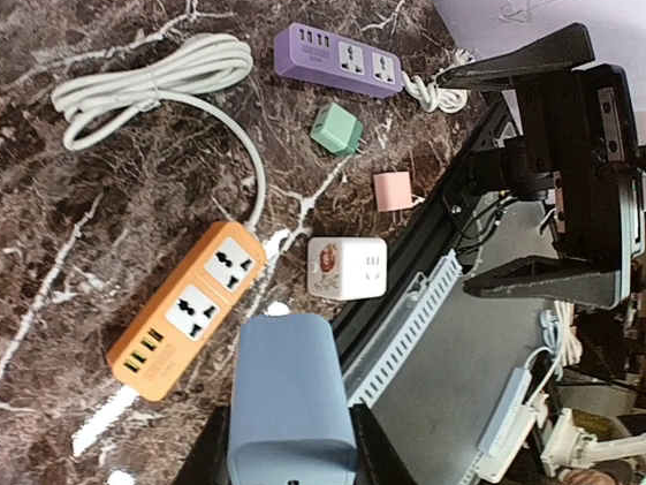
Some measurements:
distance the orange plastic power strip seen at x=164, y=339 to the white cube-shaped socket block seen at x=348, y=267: 0.168 m.
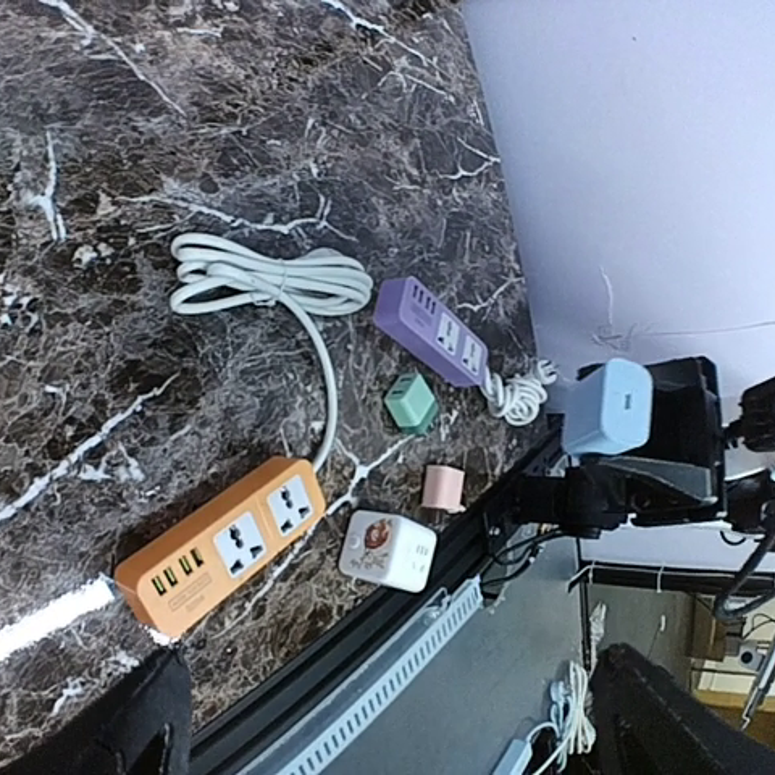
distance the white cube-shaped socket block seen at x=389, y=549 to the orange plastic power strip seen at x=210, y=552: 0.155 m.
